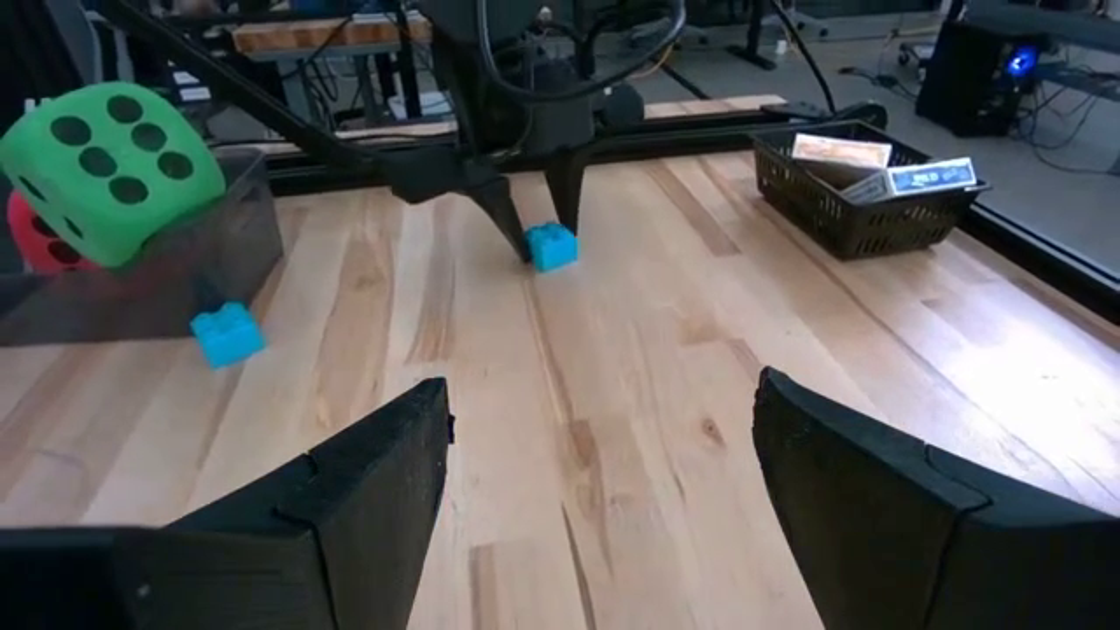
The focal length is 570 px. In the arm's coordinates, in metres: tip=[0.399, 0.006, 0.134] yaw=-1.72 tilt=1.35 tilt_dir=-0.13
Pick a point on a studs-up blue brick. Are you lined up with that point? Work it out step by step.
Studs-up blue brick: pixel (228, 331)
Going straight down, the gripper lands: below the picture
Offset right in the picture ≈ -0.224 m
Offset up in the picture ≈ 0.200 m
Picture right, in the arm's axes = (cos(yaw), sin(yaw)) = (cos(-1.72), sin(-1.72)) = (-0.149, -0.989)
Picture up, in the arm's axes = (-sin(yaw), cos(yaw)) = (0.989, -0.149)
Move = offset right × picture right + offset up × picture up = -0.224 × (-0.149, -0.989) + 0.200 × (0.989, -0.149) = (0.231, 0.192) m
New position = tip + move = (0.399, 0.006) + (0.231, 0.192) = (0.630, 0.198) m
Length of the move = √(0.231² + 0.192²) = 0.300 m
Lined up (within 0.02 m)? 0.300 ≥ 0.02, so no
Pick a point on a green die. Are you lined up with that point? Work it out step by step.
Green die: pixel (107, 158)
Going straight down, the gripper lands: below the picture
Offset right in the picture ≈ -0.257 m
Offset up in the picture ≈ 0.217 m
Picture right, in the arm's axes = (cos(yaw), sin(yaw)) = (cos(-1.72), sin(-1.72)) = (-0.149, -0.989)
Picture up, in the arm's axes = (-sin(yaw), cos(yaw)) = (0.989, -0.149)
Move = offset right × picture right + offset up × picture up = -0.257 × (-0.149, -0.989) + 0.217 × (0.989, -0.149) = (0.253, 0.222) m
New position = tip + move = (0.399, 0.006) + (0.253, 0.222) = (0.652, 0.228) m
Length of the move = √(0.253² + 0.222²) = 0.337 m
Lined up (within 0.02 m)? 0.337 ≥ 0.02, so no
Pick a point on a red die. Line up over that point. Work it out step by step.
Red die: pixel (48, 254)
Going straight down, the gripper lands: below the picture
Offset right in the picture ≈ -0.357 m
Offset up in the picture ≈ 0.248 m
Picture right, in the arm's axes = (cos(yaw), sin(yaw)) = (cos(-1.72), sin(-1.72)) = (-0.149, -0.989)
Picture up, in the arm's axes = (-sin(yaw), cos(yaw)) = (0.989, -0.149)
Move = offset right × picture right + offset up × picture up = -0.357 × (-0.149, -0.989) + 0.248 × (0.989, -0.149) = (0.298, 0.316) m
New position = tip + move = (0.399, 0.006) + (0.298, 0.316) = (0.697, 0.322) m
Length of the move = √(0.298² + 0.316²) = 0.434 m
Lined up before the move (within 0.02 m)? 0.434 ≥ 0.02, so no
